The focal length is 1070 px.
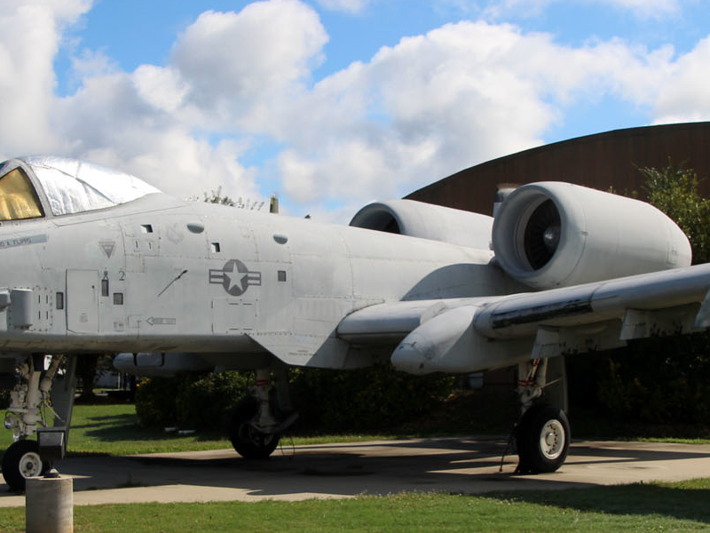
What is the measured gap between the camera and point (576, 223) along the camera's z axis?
15.7 m

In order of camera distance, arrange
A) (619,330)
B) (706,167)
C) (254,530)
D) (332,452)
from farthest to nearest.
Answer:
1. (706,167)
2. (332,452)
3. (619,330)
4. (254,530)

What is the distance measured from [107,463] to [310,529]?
29.2 feet

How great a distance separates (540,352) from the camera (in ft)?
46.2

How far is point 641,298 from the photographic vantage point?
506 inches

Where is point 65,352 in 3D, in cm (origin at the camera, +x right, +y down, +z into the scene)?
(-360, 108, 1351)

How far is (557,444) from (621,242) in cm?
351

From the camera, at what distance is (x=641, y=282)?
12.9 metres

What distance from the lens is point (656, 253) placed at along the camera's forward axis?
16.6 meters

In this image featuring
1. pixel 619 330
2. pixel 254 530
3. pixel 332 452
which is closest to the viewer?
pixel 254 530

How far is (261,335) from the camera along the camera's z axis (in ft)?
47.8

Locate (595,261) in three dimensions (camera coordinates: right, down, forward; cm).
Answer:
(363, -7, 1587)

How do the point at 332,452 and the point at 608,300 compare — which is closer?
the point at 608,300

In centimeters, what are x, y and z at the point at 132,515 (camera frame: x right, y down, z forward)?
(-221, 248, 1066)

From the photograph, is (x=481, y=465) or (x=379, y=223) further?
(x=379, y=223)

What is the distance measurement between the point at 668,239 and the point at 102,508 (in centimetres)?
992

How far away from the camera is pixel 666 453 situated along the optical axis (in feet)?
57.3

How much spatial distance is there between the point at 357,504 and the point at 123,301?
4.23 meters

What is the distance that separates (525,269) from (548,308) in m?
3.42

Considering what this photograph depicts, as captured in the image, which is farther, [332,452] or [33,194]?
[332,452]

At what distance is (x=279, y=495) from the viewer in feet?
40.7

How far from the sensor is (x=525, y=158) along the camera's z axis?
3079 centimetres

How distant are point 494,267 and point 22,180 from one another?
25.8 ft
